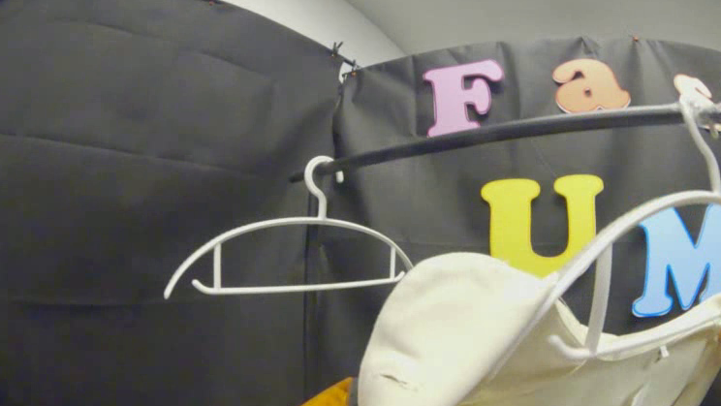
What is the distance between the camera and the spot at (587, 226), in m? 0.548 meters
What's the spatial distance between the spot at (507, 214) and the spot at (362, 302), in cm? 43.9 centimeters
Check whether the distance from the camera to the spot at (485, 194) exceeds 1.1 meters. no
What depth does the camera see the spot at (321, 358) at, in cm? 78.8 centimeters
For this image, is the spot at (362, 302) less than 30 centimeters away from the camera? no
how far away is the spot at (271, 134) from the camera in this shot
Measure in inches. 33.6 inches
